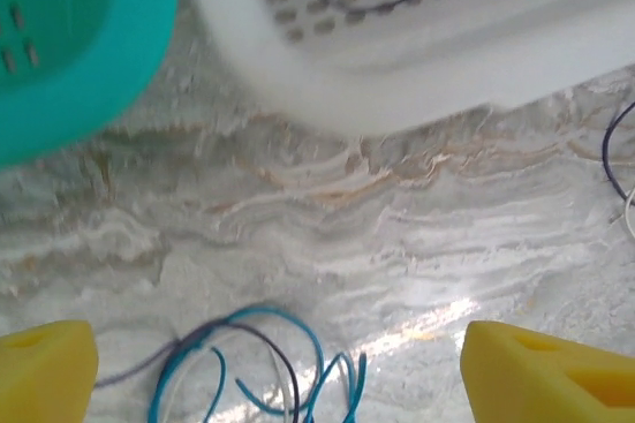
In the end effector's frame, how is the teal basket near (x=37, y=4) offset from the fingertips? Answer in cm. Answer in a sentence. It's 10 centimetres left, 6 centimetres up and 12 centimetres forward in the gripper's frame.
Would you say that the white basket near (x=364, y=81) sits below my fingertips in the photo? No.
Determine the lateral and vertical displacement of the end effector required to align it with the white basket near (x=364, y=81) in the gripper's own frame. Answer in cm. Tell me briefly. The gripper should go 2 centimetres right and 5 centimetres up.
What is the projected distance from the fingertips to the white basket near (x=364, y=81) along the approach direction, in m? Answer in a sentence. The forward distance from the fingertips along the gripper's axis to the white basket near (x=364, y=81) is 0.03 metres.
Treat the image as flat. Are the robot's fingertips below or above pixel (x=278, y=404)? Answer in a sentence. The robot's fingertips appear above pixel (x=278, y=404) in the image.
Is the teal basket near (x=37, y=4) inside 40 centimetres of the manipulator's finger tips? yes
